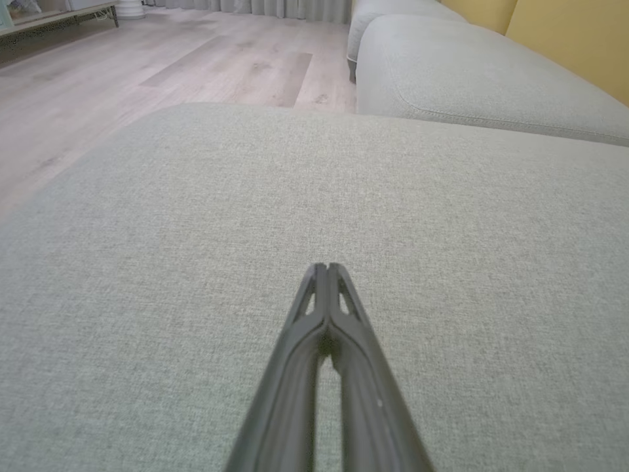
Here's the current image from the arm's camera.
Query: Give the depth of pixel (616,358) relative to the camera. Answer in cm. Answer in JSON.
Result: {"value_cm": 16.2}
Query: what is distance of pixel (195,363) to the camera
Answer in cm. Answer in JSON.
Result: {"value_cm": 15.7}
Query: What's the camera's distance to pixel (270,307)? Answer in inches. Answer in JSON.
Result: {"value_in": 7.1}
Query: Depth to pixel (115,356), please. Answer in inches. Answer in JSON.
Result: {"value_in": 6.2}
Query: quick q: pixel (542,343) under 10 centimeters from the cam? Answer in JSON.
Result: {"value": false}
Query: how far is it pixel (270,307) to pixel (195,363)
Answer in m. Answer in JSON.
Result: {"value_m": 0.047}
